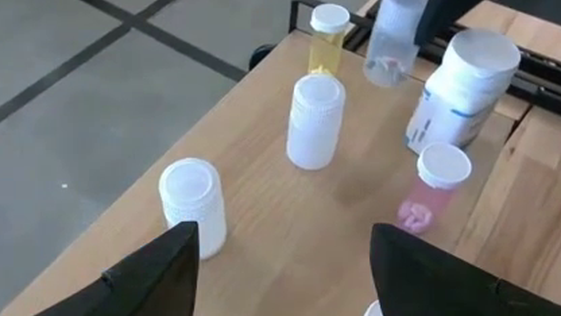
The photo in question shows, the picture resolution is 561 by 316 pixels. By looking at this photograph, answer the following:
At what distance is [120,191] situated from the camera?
1422mm

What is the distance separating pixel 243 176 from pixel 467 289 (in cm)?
23.3

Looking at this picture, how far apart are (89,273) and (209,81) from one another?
1.569m

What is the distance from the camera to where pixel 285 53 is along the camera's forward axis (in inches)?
14.94

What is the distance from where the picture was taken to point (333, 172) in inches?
11.88

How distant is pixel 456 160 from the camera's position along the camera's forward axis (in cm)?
23.6

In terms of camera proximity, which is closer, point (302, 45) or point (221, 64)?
point (302, 45)

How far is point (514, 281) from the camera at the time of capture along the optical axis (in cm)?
41.5

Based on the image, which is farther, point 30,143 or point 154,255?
point 30,143

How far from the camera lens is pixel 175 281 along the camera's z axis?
81mm

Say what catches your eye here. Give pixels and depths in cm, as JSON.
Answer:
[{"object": "printed label", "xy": [441, 120], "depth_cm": 28.0}]

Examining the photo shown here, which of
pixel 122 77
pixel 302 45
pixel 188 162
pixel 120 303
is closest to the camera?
pixel 120 303

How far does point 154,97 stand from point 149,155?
0.289 metres

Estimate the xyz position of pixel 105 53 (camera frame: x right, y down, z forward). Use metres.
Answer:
(-0.753, -0.450, 1.842)

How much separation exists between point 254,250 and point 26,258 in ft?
4.205

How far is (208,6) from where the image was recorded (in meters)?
2.075

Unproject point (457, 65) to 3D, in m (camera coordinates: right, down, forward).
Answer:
(0.102, -0.053, 0.260)

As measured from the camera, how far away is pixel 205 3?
208.9 cm
